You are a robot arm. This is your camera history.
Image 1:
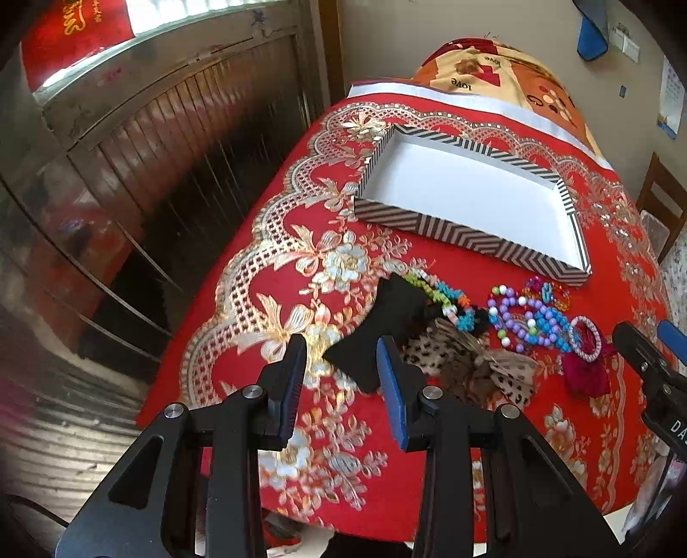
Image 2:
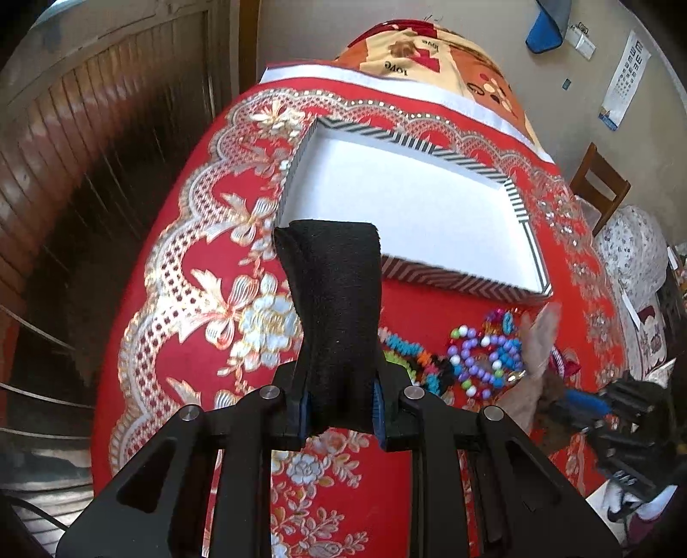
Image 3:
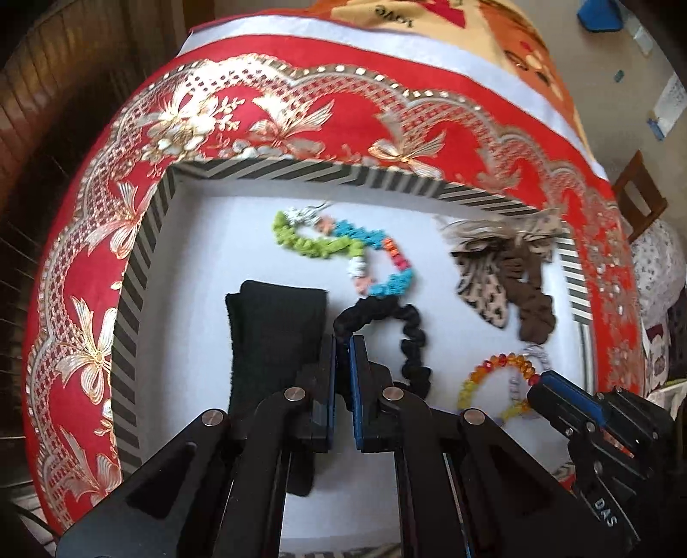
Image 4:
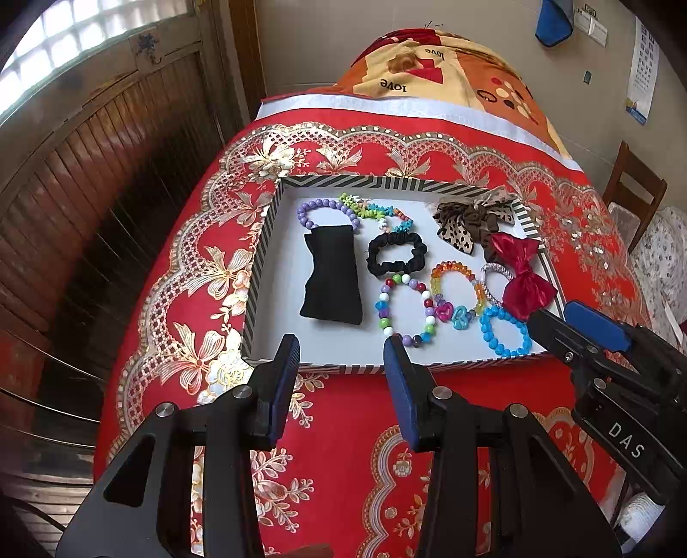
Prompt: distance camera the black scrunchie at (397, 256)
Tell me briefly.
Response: Somewhere near 0.282 meters.

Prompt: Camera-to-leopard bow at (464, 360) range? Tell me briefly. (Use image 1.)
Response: Somewhere near 0.207 meters.

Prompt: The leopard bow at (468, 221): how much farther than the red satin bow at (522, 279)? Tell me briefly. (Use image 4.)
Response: Estimated 0.045 meters.

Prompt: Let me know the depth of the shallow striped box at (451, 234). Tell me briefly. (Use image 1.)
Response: Roughly 0.279 meters from the viewpoint.

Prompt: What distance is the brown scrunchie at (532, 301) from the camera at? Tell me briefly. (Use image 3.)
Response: About 0.159 meters.

